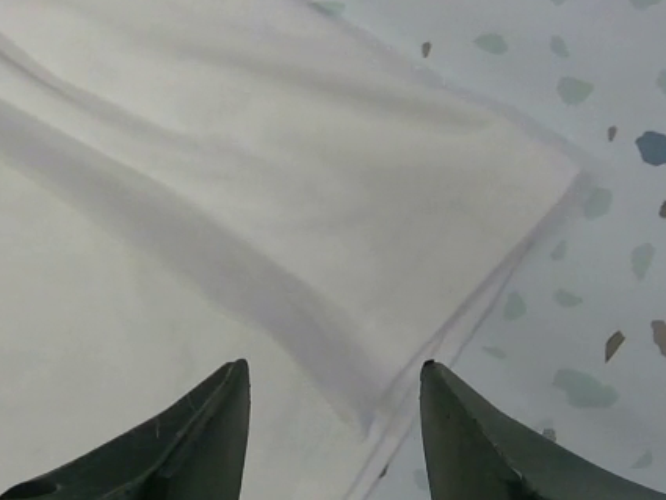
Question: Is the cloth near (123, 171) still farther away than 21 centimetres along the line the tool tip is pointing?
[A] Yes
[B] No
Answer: B

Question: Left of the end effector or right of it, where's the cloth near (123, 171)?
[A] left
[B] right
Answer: A

